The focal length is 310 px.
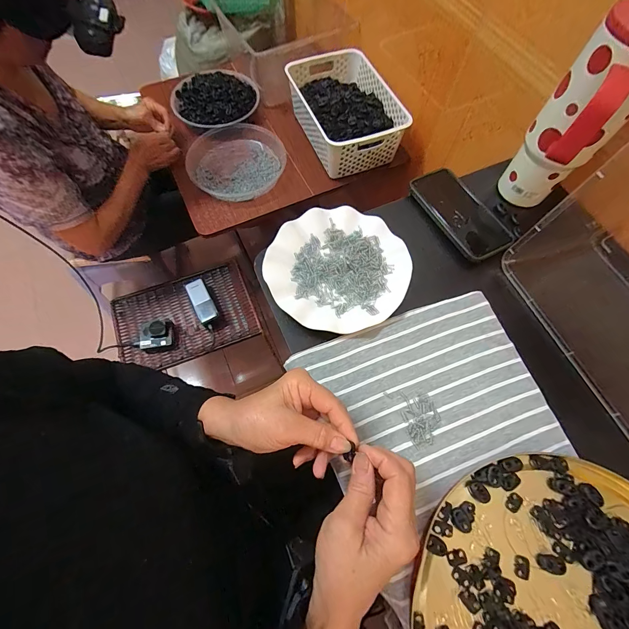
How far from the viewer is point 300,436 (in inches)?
10.49

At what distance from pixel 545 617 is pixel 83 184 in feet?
3.337

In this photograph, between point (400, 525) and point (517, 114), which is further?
point (517, 114)

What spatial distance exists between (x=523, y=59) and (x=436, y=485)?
64.2 cm

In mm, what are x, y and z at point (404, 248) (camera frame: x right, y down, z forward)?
(121, -88, 415)

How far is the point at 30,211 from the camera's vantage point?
0.604 m

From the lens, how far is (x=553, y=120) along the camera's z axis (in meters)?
0.377

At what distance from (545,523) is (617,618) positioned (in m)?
0.081

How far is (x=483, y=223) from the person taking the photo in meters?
0.546

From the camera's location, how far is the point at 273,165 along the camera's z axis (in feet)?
2.589

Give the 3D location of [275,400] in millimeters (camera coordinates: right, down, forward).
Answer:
(-35, 76, 276)

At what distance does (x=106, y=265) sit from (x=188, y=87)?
565mm

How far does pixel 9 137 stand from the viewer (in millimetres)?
537

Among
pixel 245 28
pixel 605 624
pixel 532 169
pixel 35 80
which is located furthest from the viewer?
pixel 245 28

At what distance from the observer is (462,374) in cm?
37.4

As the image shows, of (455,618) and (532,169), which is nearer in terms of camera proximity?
(455,618)

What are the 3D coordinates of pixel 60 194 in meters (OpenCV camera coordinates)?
(-0.502, -0.237, 0.615)

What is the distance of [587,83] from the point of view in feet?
1.098

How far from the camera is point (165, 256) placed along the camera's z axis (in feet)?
4.278

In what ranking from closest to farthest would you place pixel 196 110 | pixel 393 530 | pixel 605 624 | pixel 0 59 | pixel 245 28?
pixel 393 530
pixel 605 624
pixel 0 59
pixel 196 110
pixel 245 28

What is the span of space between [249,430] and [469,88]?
71.1cm

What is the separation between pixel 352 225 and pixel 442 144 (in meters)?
0.414

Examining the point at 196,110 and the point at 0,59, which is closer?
the point at 0,59
